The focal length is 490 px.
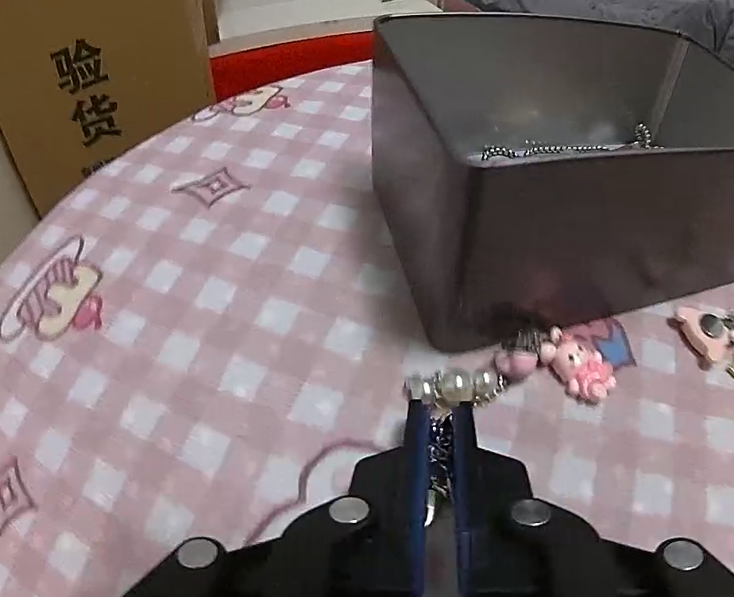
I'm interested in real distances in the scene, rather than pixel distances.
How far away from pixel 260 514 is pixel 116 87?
3.048ft

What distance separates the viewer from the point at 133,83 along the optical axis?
0.795 meters

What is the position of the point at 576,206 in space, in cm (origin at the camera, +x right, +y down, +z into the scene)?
(4.8, -2.1, 10.4)

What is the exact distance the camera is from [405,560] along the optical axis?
0.230ft

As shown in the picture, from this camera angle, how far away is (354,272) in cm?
16.5

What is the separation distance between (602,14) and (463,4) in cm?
49.4

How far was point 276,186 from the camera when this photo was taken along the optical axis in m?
0.195

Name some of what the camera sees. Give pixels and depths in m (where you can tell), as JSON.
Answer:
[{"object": "ball chain", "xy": [565, 149]}, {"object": "pink checked cloth", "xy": [215, 298], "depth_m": 0.160}, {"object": "tin", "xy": [596, 234], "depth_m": 0.114}]

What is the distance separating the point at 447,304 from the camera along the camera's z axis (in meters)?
0.128

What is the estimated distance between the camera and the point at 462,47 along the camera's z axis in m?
0.160

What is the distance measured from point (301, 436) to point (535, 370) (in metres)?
0.070

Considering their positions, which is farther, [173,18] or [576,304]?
[173,18]

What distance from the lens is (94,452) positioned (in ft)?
0.409

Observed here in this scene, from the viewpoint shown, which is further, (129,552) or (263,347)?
(263,347)

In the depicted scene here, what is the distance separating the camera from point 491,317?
13.3cm

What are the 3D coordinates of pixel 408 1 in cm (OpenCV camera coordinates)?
(9.7, -89.7, 129.5)

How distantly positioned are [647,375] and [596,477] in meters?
0.040

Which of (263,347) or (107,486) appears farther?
(263,347)
